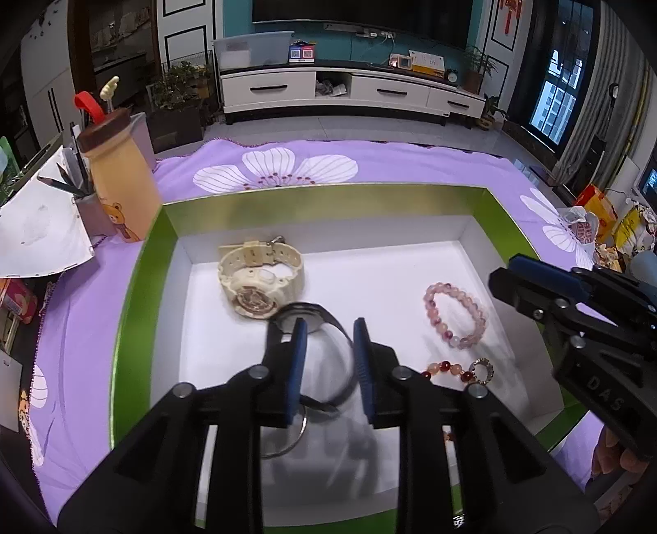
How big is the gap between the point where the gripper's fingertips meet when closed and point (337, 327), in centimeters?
4.2

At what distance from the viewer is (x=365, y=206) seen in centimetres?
19.1

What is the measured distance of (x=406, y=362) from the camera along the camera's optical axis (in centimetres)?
16.7

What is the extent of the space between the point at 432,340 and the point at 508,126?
3022 mm

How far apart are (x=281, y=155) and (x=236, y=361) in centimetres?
28.3

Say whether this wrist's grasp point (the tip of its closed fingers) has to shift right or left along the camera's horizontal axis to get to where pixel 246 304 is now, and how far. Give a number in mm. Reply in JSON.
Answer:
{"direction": "left", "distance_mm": 57}

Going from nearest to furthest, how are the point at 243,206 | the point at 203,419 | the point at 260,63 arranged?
the point at 203,419, the point at 243,206, the point at 260,63

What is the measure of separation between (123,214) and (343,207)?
223mm

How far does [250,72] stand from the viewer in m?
1.171

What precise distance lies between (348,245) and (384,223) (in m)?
0.038

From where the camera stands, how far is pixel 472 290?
208 mm

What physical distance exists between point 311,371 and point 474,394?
11.9cm

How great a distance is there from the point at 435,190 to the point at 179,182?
0.315 m

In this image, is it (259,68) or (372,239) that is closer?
(372,239)

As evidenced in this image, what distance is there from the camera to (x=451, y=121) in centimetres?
182.4

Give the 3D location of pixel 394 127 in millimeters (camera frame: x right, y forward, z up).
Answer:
(460, 1543, 926)

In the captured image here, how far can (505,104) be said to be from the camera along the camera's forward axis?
1778 millimetres

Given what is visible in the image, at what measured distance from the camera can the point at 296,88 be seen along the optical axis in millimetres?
1341

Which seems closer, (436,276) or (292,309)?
(292,309)

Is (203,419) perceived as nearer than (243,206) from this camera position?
Yes

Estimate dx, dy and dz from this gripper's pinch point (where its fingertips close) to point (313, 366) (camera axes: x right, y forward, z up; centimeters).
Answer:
(-1.0, 3.3, -3.8)

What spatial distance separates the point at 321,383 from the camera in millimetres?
156

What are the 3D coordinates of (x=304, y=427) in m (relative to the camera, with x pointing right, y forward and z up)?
(-0.015, 0.135, -0.106)

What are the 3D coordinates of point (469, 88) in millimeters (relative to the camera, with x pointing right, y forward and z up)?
(1233, 1560, 1506)

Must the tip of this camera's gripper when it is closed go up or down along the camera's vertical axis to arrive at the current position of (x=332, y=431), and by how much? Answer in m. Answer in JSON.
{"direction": "down", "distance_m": 0.075}

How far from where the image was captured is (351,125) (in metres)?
1.490

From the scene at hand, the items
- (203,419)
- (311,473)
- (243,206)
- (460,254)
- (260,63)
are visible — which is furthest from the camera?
(260,63)
